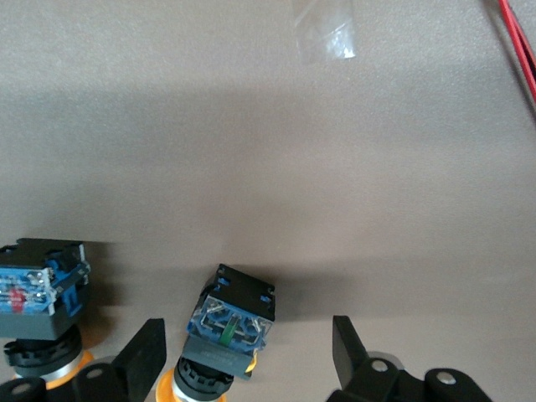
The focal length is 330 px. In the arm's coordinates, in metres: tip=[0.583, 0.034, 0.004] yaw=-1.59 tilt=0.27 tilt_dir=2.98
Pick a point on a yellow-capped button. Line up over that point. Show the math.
Yellow-capped button: pixel (229, 322)
Spot straight below the gripper: (250, 327)
Gap right in the image ≈ -0.006 m
Gap up in the image ≈ 0.018 m
Image right, in the arm's axes = (cos(yaw), sin(yaw)) = (cos(-1.59), sin(-1.59)) = (-0.019, -1.000)
Image up, in the arm's axes = (-sin(yaw), cos(yaw)) = (1.000, -0.019)
Move = gap right × image right + gap up × image up = -0.006 × (-0.019, -1.000) + 0.018 × (1.000, -0.019) = (0.018, 0.006) m
Target = tip + move = (0.583, 0.034) + (0.018, 0.006) = (0.601, 0.040) m
Length of the move = √(0.018² + 0.006²) = 0.019 m
Lined up before the move (within 0.02 m)? 0.019 < 0.02, so yes
